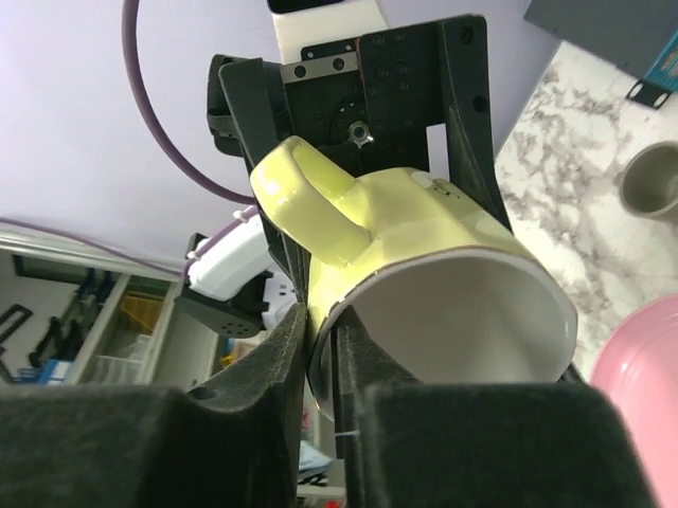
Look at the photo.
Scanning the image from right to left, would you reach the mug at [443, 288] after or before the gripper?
before
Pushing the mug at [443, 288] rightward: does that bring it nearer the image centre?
no
